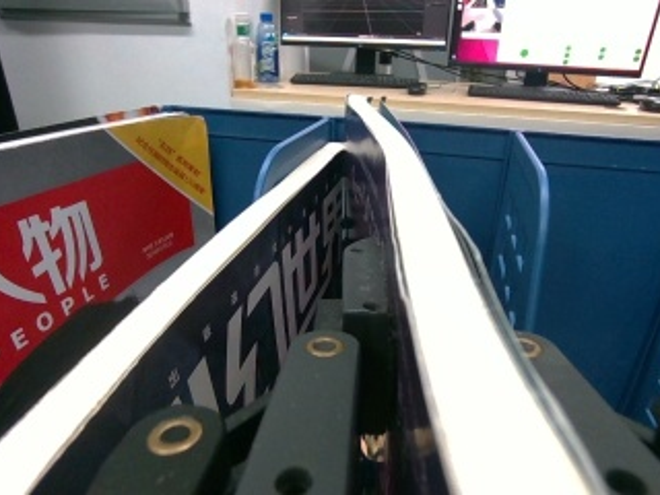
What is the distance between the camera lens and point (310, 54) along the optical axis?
6.087 ft

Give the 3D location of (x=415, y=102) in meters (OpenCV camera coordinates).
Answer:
(0.241, -0.407, 1.240)

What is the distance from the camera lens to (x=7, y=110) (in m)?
1.254

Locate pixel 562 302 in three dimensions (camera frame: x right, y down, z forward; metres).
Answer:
(0.113, 0.027, 0.210)

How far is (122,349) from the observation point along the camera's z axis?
0.201ft

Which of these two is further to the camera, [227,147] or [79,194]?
[227,147]

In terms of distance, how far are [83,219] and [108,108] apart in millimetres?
1470

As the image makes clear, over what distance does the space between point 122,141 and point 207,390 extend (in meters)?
0.140

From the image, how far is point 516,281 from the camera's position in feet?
0.469

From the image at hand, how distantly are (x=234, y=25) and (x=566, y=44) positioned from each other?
1.017 metres

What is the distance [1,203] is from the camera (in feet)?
0.457

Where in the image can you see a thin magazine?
(419, 269)

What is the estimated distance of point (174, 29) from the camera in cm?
129.1

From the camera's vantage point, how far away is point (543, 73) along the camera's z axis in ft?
4.759

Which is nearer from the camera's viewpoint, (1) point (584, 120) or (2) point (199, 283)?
(2) point (199, 283)

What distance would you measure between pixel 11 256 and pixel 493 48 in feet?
5.198

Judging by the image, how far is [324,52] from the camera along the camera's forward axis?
72.37 inches
